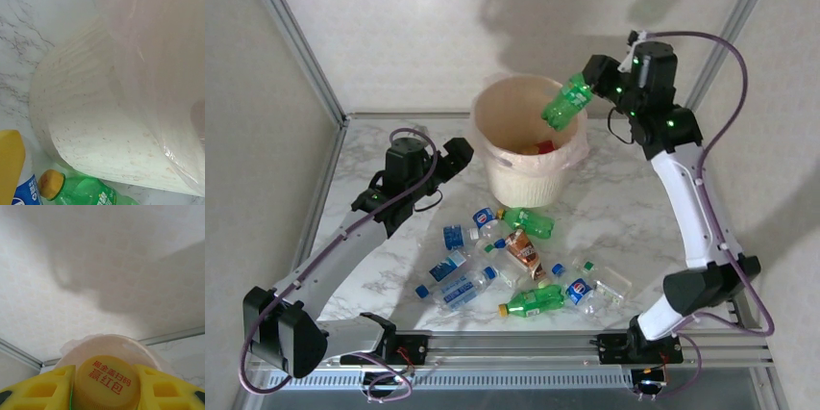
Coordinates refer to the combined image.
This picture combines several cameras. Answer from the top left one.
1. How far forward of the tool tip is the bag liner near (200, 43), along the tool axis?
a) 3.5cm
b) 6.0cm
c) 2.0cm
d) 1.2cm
b
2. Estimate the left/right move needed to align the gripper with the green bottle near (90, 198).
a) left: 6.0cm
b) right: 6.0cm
a
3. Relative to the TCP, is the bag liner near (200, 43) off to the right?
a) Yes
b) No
a
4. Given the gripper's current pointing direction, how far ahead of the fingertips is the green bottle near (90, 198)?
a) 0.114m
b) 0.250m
a
